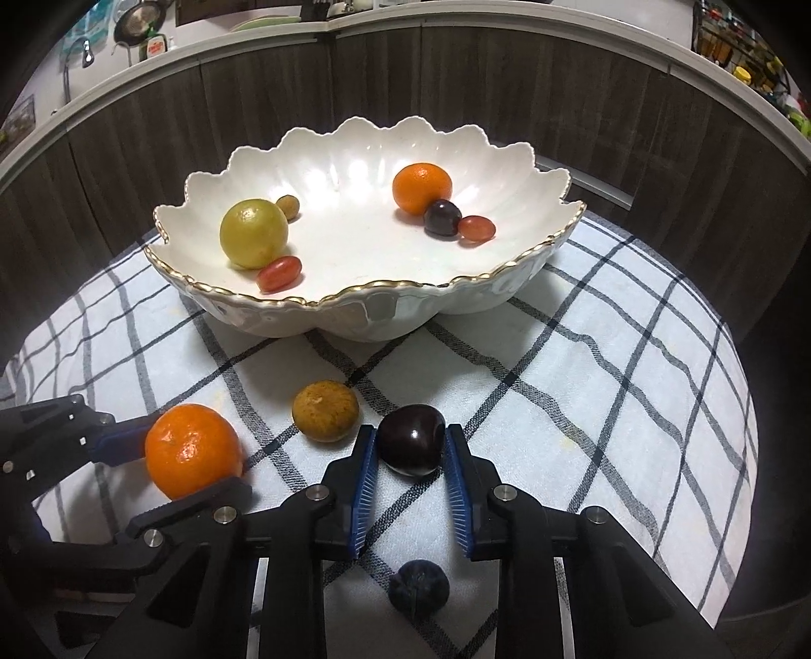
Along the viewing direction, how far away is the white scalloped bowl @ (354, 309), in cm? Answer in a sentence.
The distance between the lens and the white scalloped bowl @ (354, 309) is 9.9 centimeters.
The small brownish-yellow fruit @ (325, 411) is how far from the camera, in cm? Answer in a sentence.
The small brownish-yellow fruit @ (325, 411) is at a depth of 11.7 centimeters.
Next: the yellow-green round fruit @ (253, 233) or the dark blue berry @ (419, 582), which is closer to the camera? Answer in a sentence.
Measured from the camera, the closer of the yellow-green round fruit @ (253, 233) and the dark blue berry @ (419, 582) is the dark blue berry.
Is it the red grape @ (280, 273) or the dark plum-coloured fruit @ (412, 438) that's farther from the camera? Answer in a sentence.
Out of the red grape @ (280, 273) and the dark plum-coloured fruit @ (412, 438), the one further from the camera is the red grape.
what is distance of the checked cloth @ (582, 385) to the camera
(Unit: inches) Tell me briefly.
The checked cloth @ (582, 385) sits 5.7 inches from the camera.
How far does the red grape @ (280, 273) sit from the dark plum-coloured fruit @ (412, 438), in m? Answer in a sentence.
Between the dark plum-coloured fruit @ (412, 438) and the red grape @ (280, 273), the distance is 0.127 meters.
